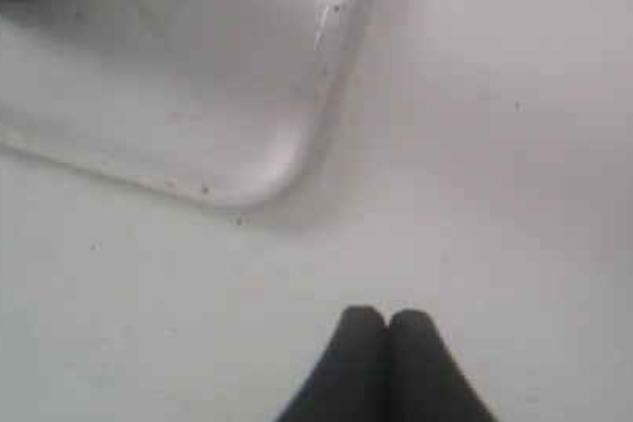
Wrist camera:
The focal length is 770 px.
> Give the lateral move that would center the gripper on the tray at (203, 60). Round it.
8 centimeters to the left
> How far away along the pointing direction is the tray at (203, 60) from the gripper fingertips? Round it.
about 22 centimeters
